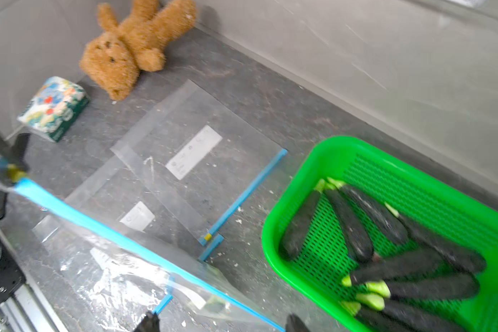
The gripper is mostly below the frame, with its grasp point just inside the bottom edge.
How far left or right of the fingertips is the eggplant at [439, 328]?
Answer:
12.6 inches to the right.
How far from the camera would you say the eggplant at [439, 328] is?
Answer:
It's 14.2 inches away.
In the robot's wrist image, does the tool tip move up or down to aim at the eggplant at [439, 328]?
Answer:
Go down.
